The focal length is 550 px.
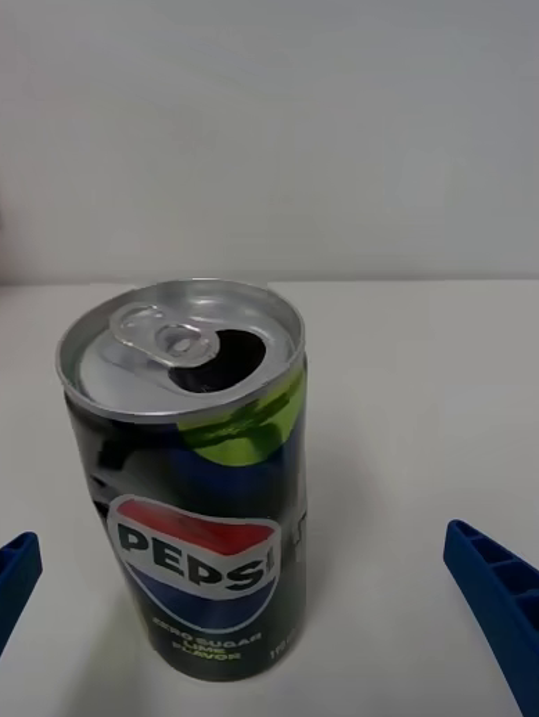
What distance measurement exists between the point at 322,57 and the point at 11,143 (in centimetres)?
18.7

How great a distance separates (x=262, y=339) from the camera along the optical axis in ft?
0.38

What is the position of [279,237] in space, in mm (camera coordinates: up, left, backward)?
(76, -6, -349)

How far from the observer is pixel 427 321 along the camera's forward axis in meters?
0.32

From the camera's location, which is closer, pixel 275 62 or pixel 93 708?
pixel 93 708

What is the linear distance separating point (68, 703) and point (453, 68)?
1.068ft

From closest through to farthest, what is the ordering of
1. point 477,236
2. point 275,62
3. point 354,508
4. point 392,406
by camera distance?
point 354,508 < point 392,406 < point 275,62 < point 477,236

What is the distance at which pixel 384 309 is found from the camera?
1.086 ft

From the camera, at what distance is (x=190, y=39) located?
0.29 m

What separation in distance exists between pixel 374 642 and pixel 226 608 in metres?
0.06

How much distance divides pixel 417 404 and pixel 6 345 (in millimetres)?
233

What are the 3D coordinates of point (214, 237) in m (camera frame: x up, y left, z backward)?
(0.077, 0.036, -0.351)

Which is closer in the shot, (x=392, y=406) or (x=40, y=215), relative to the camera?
(x=392, y=406)

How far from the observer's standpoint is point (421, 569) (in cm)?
18.2

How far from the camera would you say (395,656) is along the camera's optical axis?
15.7 centimetres

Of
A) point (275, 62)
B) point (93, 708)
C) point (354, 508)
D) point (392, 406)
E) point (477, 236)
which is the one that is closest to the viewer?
point (93, 708)

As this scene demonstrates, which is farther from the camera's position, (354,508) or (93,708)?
(354,508)

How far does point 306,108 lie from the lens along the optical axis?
30.6cm

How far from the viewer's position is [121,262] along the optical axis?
14.36 inches

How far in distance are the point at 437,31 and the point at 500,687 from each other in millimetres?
289

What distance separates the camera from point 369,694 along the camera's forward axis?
0.488 ft

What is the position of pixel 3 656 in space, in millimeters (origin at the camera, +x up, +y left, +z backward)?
(-93, 82, -158)

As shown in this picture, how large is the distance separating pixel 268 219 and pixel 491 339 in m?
0.15
